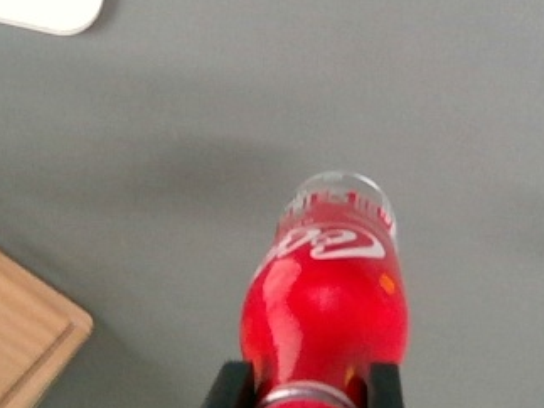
sensor-to-coke bottle distance - 17.2 centimetres
the surface at (17,95) depth from viewpoint - 54.2 centimetres
